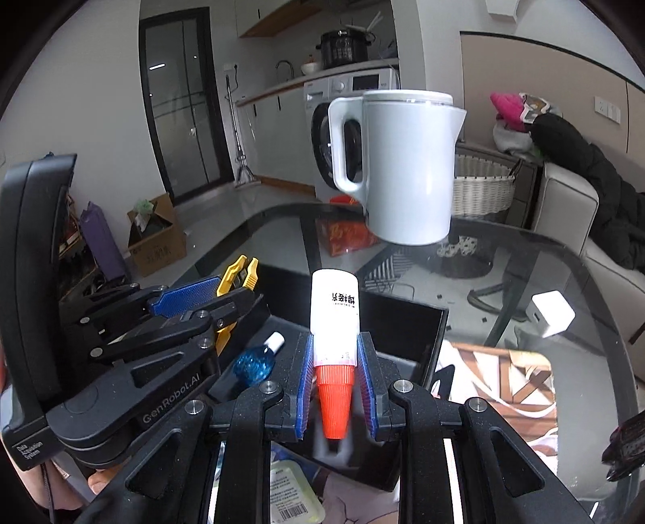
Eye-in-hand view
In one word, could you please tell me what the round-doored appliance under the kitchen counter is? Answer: Washer
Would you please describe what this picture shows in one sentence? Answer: A robotic gripper holds a white tube with a bright tip above a dark container on a glass table, with a white pitcher nearby and a kitchen and sofa in the background.
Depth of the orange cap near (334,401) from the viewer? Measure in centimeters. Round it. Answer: Around 10 cm
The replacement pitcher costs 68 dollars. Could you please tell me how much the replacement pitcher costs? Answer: The replacement pitcher costs 68 dollars.
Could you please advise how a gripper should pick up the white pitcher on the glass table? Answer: Grasp it firmly by its handle and keep it upright in case there is liquid inside.
